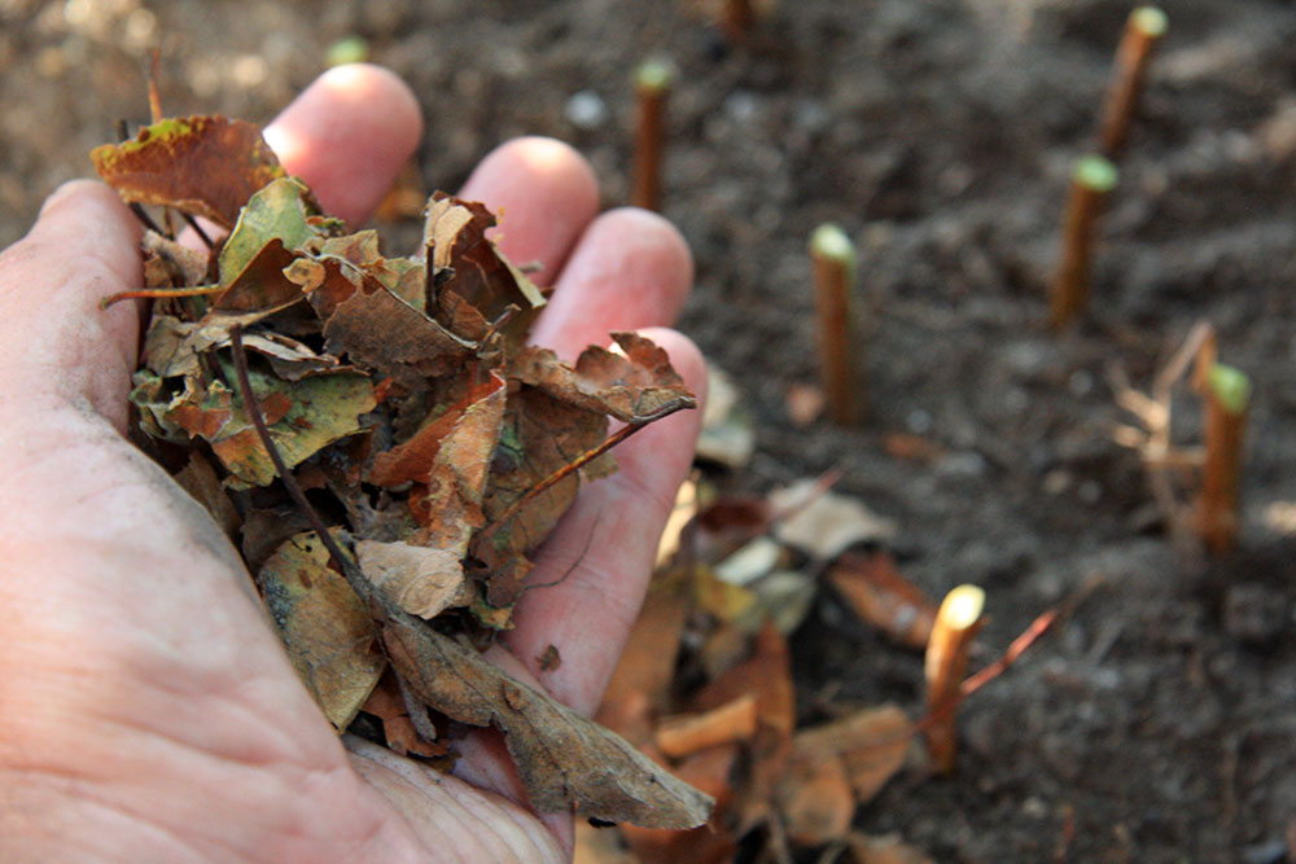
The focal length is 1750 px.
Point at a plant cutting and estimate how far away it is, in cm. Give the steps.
Location: (836, 321)
Opposite edges: (828, 226), (844, 425)
Size in the image = sqrt((844 - 828)^2 + (425 - 226)^2) = 200 px
True size ≈ 4.8 cm
Distance = focal length * true size / size in the image = 1750 * 4.8 / 200 = 42.0 cm
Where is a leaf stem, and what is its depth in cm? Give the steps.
Location: (287, 474)
Opposite edges: (230, 332), (362, 599)
Size in the image = sqrt((362 - 230)^2 + (599 - 332)^2) = 298 px
True size ≈ 5.0 cm
Distance = focal length * true size / size in the image = 1750 * 5.0 / 298 = 29.4 cm
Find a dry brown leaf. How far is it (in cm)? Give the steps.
Location: (543, 736)
Opposite edges: (382, 635), (694, 827)
Size in the image = sqrt((694 - 382)^2 + (827 - 635)^2) = 366 px
True size ≈ 6.2 cm
Distance = focal length * true size / size in the image = 1750 * 6.2 / 366 = 29.6 cm
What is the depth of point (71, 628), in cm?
26.5
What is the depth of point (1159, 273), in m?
0.468
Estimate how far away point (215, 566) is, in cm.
27.3
